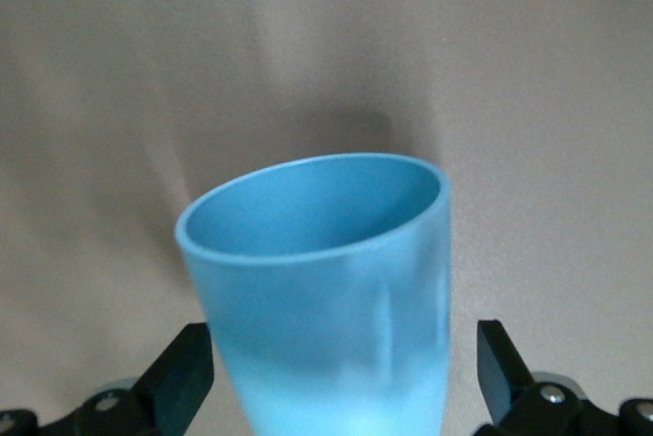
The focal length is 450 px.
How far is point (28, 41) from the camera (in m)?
0.153
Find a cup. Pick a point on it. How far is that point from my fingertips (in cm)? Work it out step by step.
Where the fingertips would meet: at (345, 329), depth: about 16.4 cm
Cup: at (317, 257), depth: about 10.8 cm
Forward = object depth - fingertip depth = 10.8 - 16.4 = -5.6 cm
Right of the fingertips: about -0.3 cm
Down from the fingertips: about -3.8 cm
Distance = sqrt(forward^2 + right^2 + down^2) = sqrt((-5.6)^2 + (-0.3)^2 + (-3.8)^2) = 6.8 cm
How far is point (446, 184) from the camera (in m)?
0.149
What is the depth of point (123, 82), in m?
0.160
